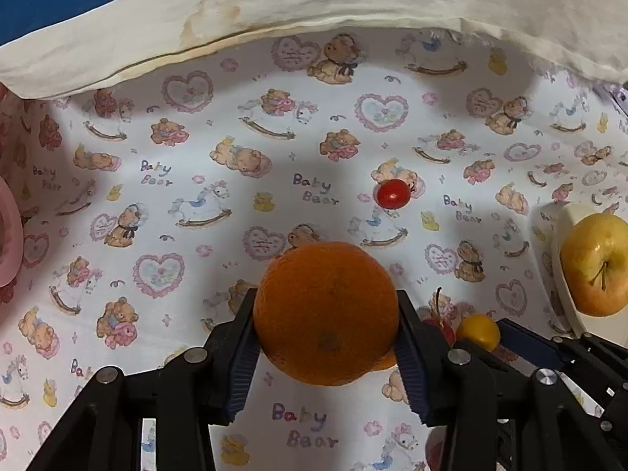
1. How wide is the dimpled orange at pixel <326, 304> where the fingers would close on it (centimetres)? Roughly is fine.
Roughly 5 cm.
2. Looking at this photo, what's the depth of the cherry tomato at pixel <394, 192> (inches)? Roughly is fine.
It's 9 in away.
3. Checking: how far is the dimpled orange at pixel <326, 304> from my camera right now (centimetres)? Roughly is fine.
I'd say 9 cm.
